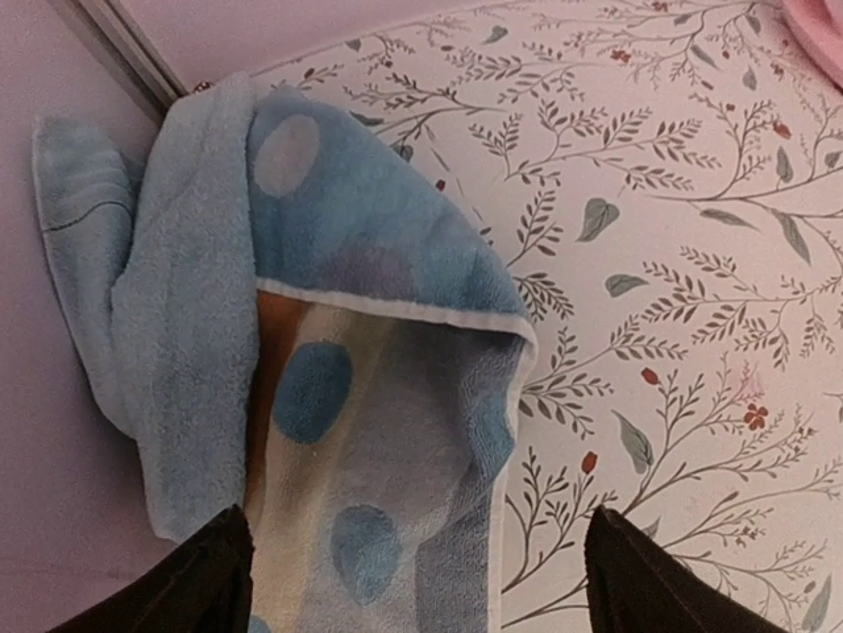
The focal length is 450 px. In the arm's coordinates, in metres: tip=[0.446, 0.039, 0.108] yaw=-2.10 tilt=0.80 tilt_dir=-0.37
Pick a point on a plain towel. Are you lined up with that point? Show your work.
Plain towel: pixel (173, 331)
Where the gripper would land if it went straight down: (456, 501)
Gap right in the image ≈ -0.122 m
Gap up in the image ≈ 0.070 m
Image right, in the arm's axes = (cos(yaw), sin(yaw)) = (cos(-2.10), sin(-2.10)) = (-0.505, -0.863)
Image up, in the arm's axes = (-sin(yaw), cos(yaw)) = (0.863, -0.505)
Move = gap right × image right + gap up × image up = -0.122 × (-0.505, -0.863) + 0.070 × (0.863, -0.505) = (0.122, 0.070) m
Target = tip + move = (0.446, 0.039) + (0.122, 0.070) = (0.568, 0.109) m
Length of the move = √(0.122² + 0.070²) = 0.141 m
Lined up (within 0.02 m)? 0.141 ≥ 0.02, so no
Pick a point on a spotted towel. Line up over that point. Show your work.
Spotted towel: pixel (357, 264)
Where the gripper would land if it went straight down: (456, 501)
Gap right in the image ≈ -0.035 m
Gap up in the image ≈ 0.098 m
Image right, in the arm's axes = (cos(yaw), sin(yaw)) = (cos(-2.10), sin(-2.10)) = (-0.505, -0.863)
Image up, in the arm's axes = (-sin(yaw), cos(yaw)) = (0.863, -0.505)
Move = gap right × image right + gap up × image up = -0.035 × (-0.505, -0.863) + 0.098 × (0.863, -0.505) = (0.102, -0.019) m
Target = tip + move = (0.446, 0.039) + (0.102, -0.019) = (0.548, 0.020) m
Length of the move = √(0.102² + (-0.019)²) = 0.104 m
Lined up before moving (within 0.02 m)? 0.104 ≥ 0.02, so no
